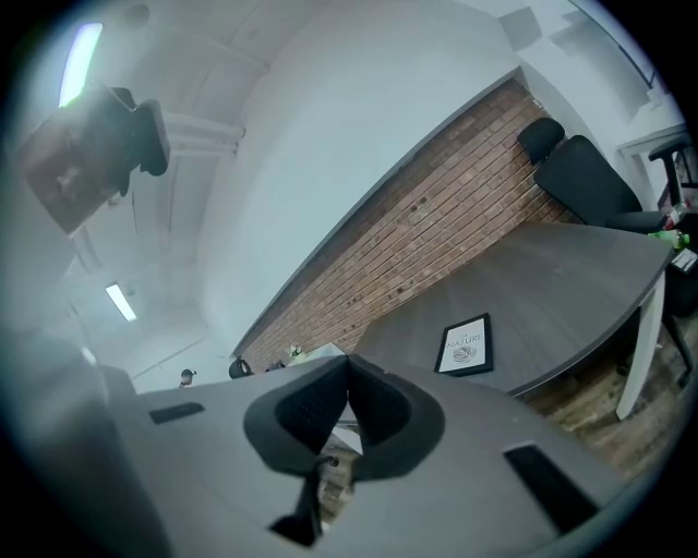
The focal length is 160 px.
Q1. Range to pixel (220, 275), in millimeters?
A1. 1952 mm.

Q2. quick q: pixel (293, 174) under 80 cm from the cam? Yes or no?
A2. No.

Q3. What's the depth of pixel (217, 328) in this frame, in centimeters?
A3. 280.3 cm.

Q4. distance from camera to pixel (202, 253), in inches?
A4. 83.4 in.

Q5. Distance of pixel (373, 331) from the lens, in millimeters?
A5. 1014 mm.

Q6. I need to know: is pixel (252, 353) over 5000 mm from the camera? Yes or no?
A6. No.

